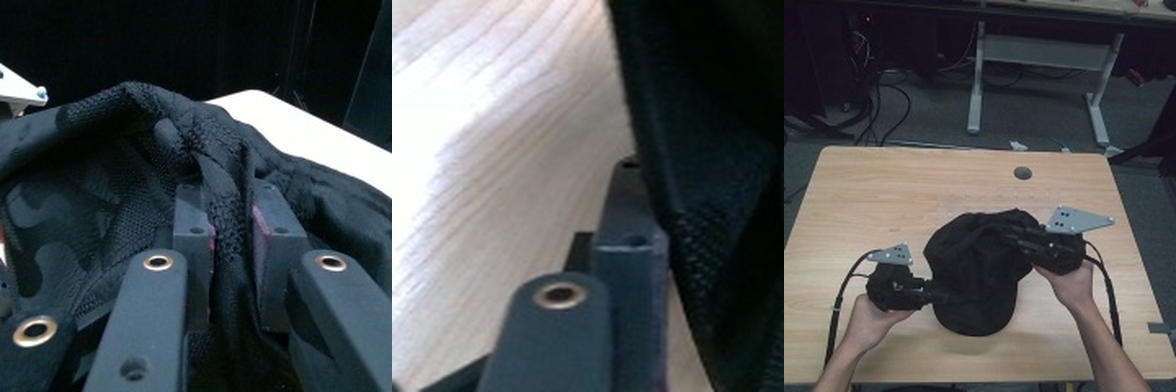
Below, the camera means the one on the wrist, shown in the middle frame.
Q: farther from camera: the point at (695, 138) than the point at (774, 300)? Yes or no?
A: No
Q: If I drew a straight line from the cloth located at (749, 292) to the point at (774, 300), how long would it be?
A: 0.010 m
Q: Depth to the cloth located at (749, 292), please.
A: 0.105 m
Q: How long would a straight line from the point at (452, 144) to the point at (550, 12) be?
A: 0.088 m
